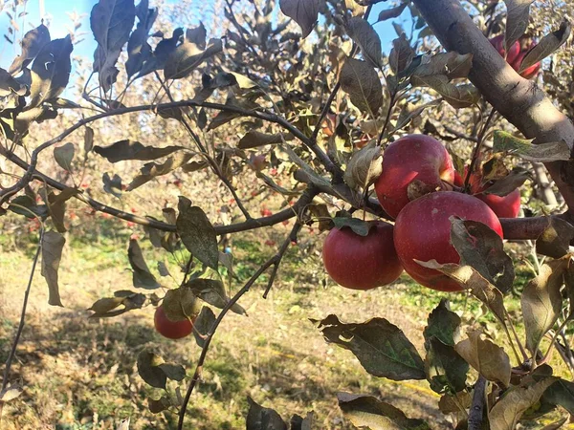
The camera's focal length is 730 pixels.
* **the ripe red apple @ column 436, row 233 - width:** 6.7 centimetres
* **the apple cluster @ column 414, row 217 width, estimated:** 13.2 centimetres
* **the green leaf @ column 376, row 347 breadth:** 3.4 centimetres
